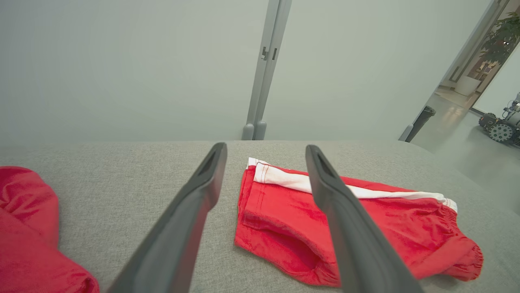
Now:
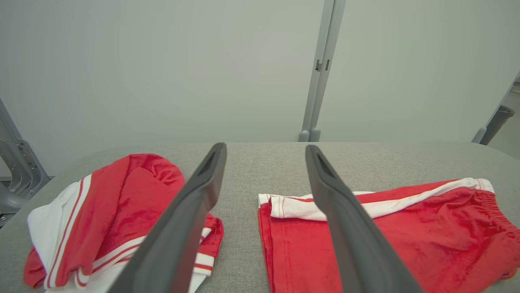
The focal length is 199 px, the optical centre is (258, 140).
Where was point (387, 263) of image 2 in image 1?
on the gripper
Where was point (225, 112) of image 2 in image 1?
[153, 100]
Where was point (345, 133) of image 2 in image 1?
[291, 128]
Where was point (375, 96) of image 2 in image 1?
[320, 91]
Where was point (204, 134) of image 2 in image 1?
[127, 125]
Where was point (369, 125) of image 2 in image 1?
[313, 120]
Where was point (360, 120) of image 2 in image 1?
[305, 115]
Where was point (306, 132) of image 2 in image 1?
[251, 125]
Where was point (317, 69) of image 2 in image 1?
[263, 57]
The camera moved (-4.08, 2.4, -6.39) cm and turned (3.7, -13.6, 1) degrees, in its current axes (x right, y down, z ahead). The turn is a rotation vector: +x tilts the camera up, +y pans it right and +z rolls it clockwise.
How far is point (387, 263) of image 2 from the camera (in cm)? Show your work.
In image 1: it moves with the camera, so can't triangulate
Depth ≈ 5.0 cm
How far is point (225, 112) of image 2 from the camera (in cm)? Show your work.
In image 1: (153, 100)
Lens distortion: small
With the camera's turn undone = (153, 100) rotated by (-3.7, 13.6, -1) degrees = (208, 117)
Disparity in x = 208 - 225 = -17 px
Pixels from centre = 208 - 258 = -50 px
Depth = (focal length * move right - pixels from centre * move ahead) / disparity = (199 * (-4.08) - (-50) * (-6.39)) / (-17) = (-811.92 - 319.5) / (-17) = -1131.42 / (-17) = 66.6 cm
